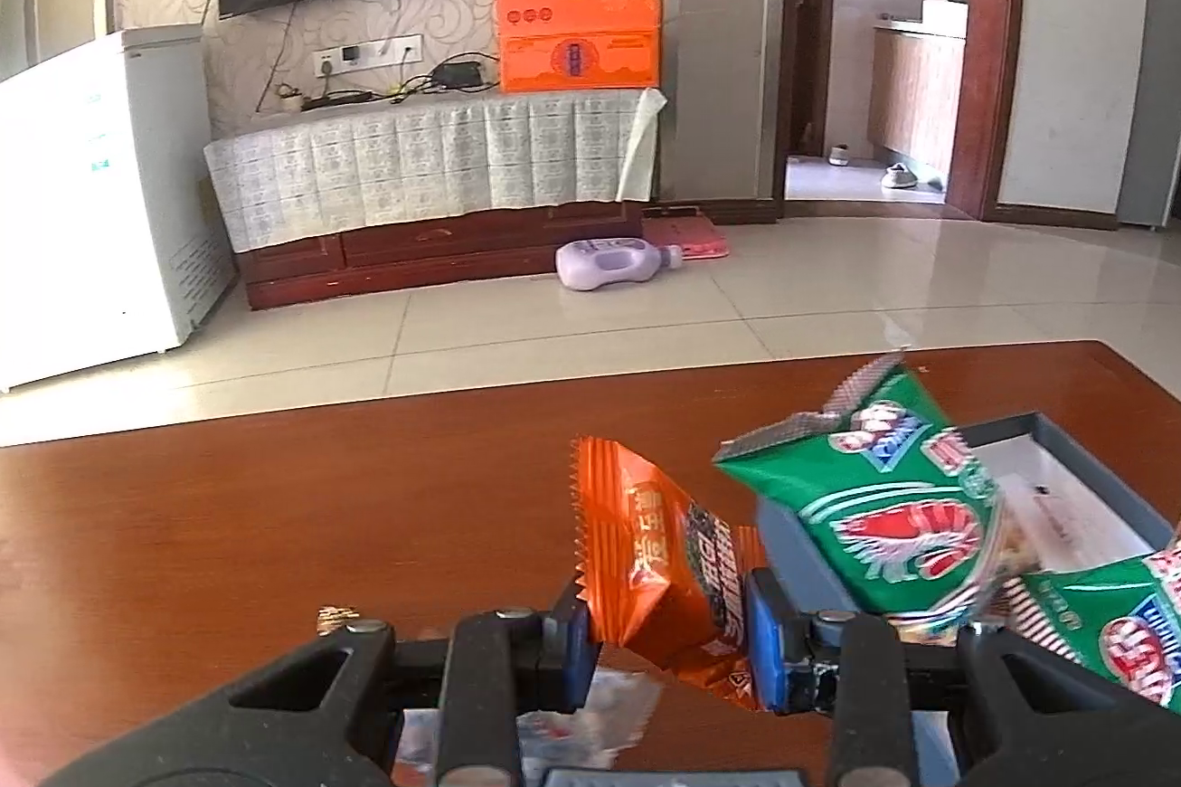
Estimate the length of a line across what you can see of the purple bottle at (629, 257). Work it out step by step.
True span ~ 34.4 cm
Edges: (557, 270), (681, 248)
Span in the image = sqrt((681 - 557)**2 + (270 - 248)**2) = 126 px
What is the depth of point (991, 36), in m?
2.175
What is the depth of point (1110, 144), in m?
2.488
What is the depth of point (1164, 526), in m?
0.256
